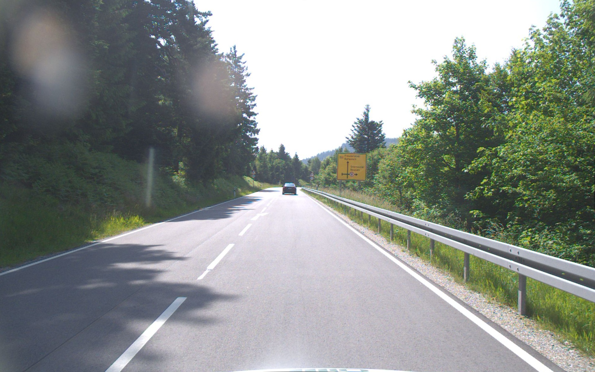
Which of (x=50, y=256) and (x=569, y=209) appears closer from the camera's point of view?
(x=50, y=256)

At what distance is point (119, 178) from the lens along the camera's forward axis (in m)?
23.7

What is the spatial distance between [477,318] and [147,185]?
26.0 metres

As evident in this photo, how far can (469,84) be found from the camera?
2588 centimetres

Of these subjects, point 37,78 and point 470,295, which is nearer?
point 470,295

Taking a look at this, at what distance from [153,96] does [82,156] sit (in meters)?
16.0

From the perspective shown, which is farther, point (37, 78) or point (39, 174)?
point (37, 78)

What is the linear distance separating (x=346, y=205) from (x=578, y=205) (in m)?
10.9

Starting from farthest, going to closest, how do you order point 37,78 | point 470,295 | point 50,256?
point 37,78 > point 50,256 > point 470,295

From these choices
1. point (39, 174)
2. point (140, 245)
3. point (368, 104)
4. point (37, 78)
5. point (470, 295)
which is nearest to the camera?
point (470, 295)

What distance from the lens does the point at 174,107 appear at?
37953mm

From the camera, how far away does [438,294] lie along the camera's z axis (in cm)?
694

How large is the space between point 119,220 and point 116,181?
592cm

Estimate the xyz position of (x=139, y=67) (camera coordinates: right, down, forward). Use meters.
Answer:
(-11.49, -7.75, 35.22)

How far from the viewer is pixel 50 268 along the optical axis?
908 centimetres

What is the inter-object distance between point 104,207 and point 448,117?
676 inches

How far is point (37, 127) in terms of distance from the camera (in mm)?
19985

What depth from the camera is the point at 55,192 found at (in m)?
18.7

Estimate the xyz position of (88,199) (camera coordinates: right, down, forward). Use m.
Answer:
(-8.27, 0.62, 19.33)

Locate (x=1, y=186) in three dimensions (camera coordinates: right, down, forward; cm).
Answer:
(-946, 10, 1574)

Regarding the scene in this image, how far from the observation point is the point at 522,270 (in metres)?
6.16

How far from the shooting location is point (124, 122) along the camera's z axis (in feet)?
94.6

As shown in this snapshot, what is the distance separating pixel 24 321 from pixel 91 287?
6.04ft
